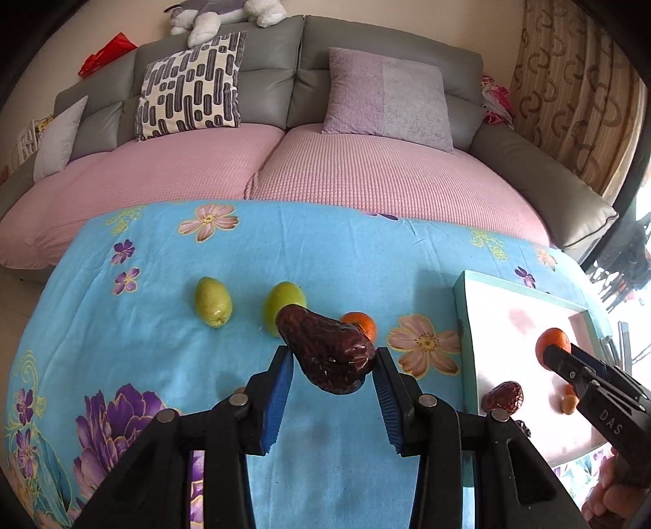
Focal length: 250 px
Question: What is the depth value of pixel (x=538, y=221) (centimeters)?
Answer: I'd estimate 46.5 centimeters.

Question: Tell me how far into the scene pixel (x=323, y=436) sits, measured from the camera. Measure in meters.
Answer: Looks like 0.169 meters.

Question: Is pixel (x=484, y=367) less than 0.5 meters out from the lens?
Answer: yes

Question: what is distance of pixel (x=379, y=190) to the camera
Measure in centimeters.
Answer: 41.6 centimeters, roughly.

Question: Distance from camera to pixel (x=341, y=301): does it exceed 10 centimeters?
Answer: yes

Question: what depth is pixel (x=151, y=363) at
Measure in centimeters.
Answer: Maybe 18.1 centimeters.

